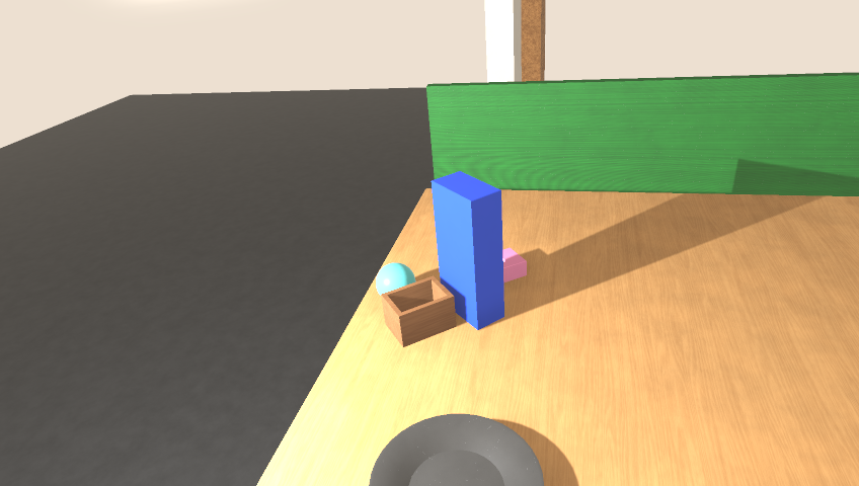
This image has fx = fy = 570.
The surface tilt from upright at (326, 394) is 90°.
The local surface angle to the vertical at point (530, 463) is 70°.
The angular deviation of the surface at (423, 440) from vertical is 68°.
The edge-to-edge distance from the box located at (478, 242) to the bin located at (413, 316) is 1.0 cm.
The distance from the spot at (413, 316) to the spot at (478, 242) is 12.5 cm.
